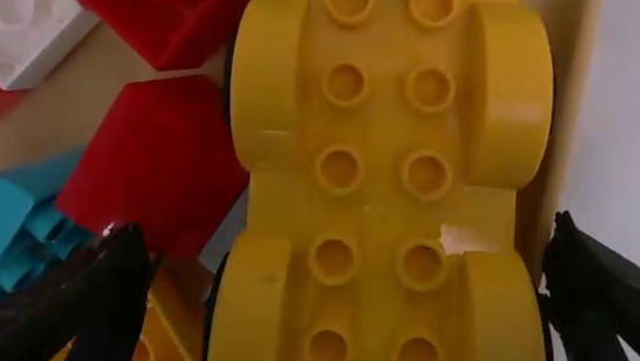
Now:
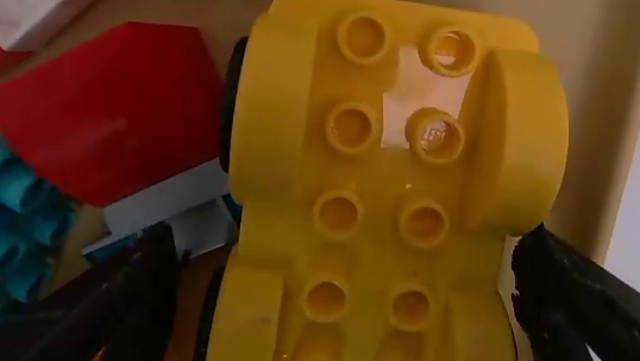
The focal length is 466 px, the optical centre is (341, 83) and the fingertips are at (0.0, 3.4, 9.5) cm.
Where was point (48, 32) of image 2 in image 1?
[42, 70]
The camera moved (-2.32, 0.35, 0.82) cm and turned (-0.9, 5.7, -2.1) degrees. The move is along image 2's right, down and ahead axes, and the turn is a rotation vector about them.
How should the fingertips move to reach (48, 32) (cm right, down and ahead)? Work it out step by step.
In image 1: (42, 70)
Lens distortion: small
Corrected for the turn = (42, 70) rotated by (0.9, -5.7, 2.1) degrees = (-28, 49)
Disparity in x = -28 − 48 = -76 px
Pixels from centre = -28 − 341 = -369 px
Depth = (focal length × move right − pixels from centre × move ahead) ÷ disparity = (466 × (-2.32) − (-369) × 0.82) ÷ (-76) = (-1081.12 − (-302.58)) ÷ (-76) = -778.54 ÷ (-76) = 10.2 cm
Right of the camera = (x − centre x) × depth ÷ focal length = (48 − 341) × 10.2 ÷ 466 = -6.4 cm
Down from the camera = (y − centre y) × depth ÷ focal length = (32 − 83) × 10.2 ÷ 466 = -1.1 cm
Offset = (right, down, depth) − fingertips = (-6.4, -1.1, 10.2) − (0.0, 3.4, 9.5) = (-6.4, -4.5, 0.7) cm
Between the fingers? no
